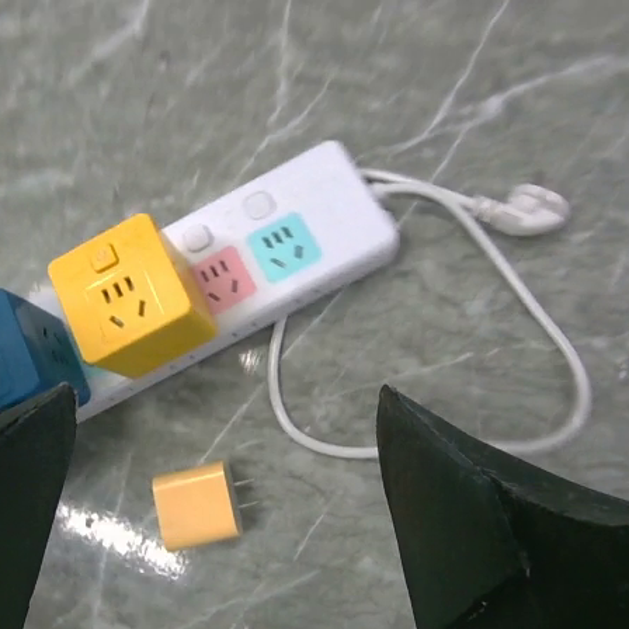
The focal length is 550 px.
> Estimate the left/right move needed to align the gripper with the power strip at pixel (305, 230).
right by 40 mm
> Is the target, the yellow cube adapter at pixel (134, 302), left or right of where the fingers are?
left
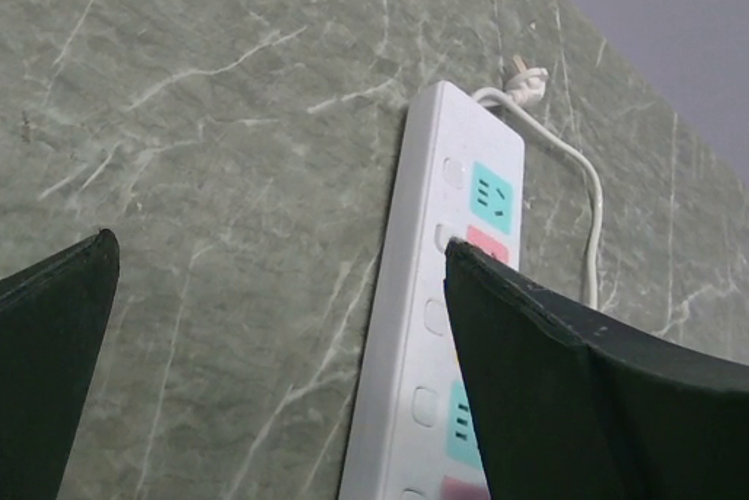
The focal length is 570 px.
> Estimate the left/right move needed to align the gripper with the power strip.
right by 52 mm
